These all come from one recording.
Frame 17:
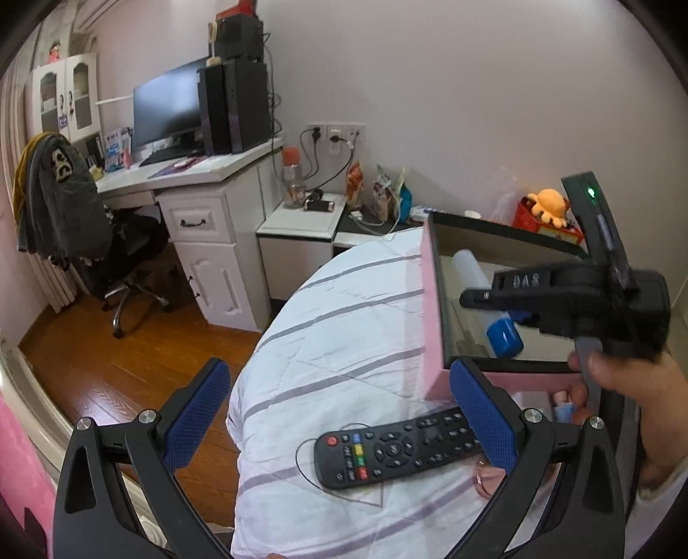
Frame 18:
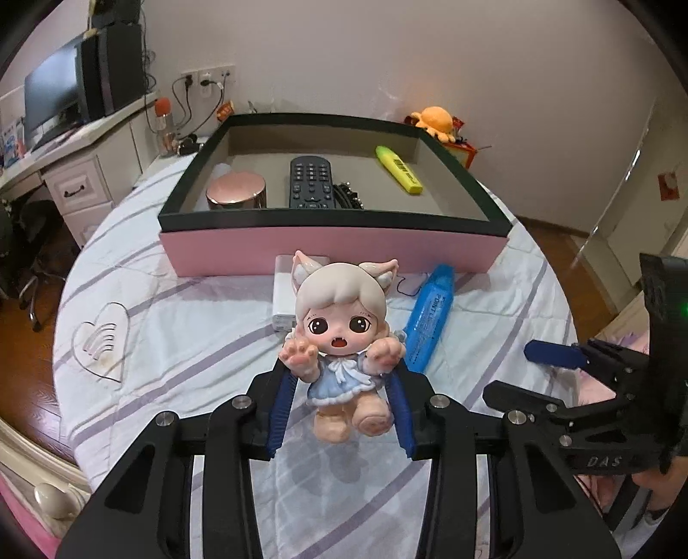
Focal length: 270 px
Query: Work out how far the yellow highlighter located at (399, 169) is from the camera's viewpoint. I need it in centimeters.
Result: 30.6 cm.
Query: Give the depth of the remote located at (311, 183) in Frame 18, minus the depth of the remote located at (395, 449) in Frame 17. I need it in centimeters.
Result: 9.5 cm.
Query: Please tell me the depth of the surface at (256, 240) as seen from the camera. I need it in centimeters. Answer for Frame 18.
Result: 17.2 cm.
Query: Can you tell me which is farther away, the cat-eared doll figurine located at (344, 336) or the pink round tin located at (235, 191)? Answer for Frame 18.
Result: The pink round tin.
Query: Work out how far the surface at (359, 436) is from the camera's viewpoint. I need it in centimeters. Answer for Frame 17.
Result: 16.3 cm.
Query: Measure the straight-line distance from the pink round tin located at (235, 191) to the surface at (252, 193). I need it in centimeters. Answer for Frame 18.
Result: 1.3 cm.
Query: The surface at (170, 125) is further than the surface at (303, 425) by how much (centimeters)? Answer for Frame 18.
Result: 64.5 cm.
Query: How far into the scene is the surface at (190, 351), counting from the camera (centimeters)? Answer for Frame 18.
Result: 14.8 cm.
